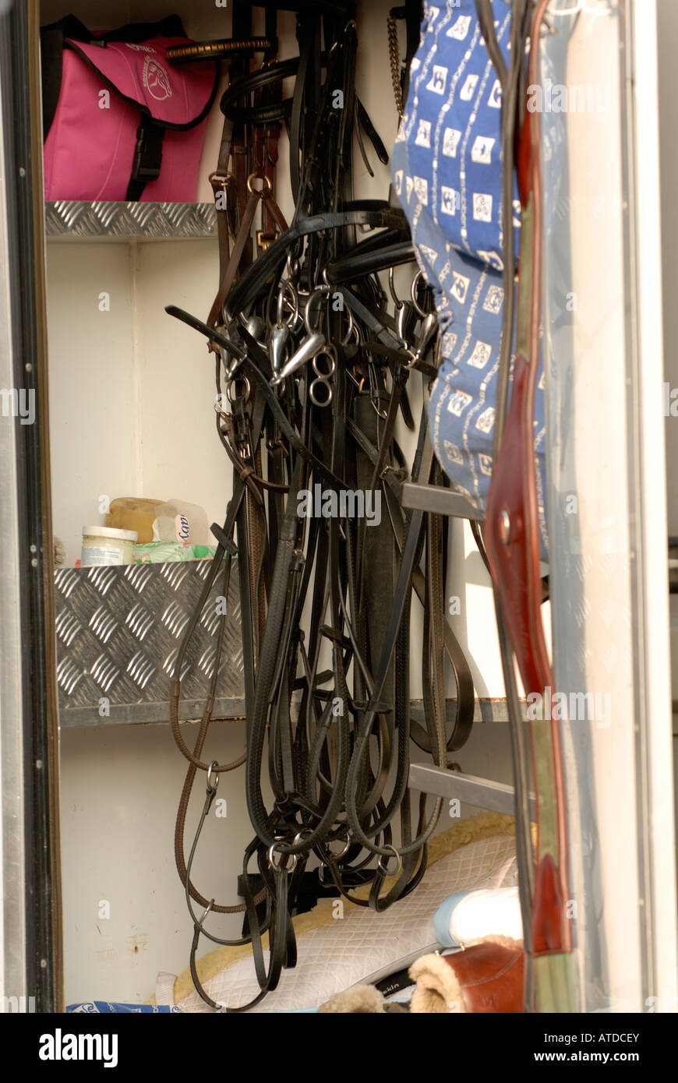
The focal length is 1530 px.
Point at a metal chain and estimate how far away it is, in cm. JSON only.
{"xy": [395, 63], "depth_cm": 205.7}
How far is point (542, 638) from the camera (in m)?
1.334
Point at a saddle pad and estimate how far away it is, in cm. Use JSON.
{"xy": [365, 936], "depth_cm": 209.4}
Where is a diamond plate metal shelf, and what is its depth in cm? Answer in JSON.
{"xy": [141, 644], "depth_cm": 209.7}
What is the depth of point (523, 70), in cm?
134.4
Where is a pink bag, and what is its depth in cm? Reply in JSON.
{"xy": [124, 114], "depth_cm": 213.5}
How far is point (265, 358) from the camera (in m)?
2.005
